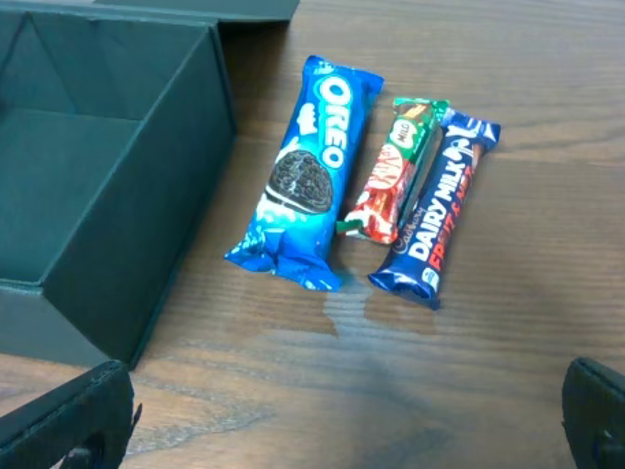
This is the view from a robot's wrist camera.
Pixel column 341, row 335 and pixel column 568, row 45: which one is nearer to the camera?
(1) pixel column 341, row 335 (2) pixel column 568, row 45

1

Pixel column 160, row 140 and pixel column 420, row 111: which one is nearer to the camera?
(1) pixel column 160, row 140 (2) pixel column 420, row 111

1

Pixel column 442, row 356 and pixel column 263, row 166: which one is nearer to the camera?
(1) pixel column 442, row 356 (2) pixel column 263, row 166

1

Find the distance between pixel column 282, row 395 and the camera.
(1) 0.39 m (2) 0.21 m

2

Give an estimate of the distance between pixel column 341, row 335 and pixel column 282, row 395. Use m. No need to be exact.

0.04 m

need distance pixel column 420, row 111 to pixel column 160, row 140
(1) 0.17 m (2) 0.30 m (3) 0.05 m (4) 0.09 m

1

